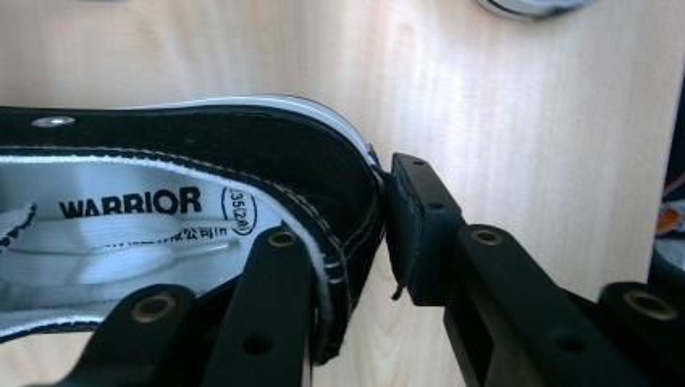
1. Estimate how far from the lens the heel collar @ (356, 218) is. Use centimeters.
9.0 centimeters
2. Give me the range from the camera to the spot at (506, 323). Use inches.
2.2 inches
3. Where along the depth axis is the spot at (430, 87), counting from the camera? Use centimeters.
16.9 centimeters
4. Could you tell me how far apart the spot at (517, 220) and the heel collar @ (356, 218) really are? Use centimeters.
12.7 centimeters
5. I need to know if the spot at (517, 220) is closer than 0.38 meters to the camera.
yes
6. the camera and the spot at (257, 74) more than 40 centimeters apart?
no
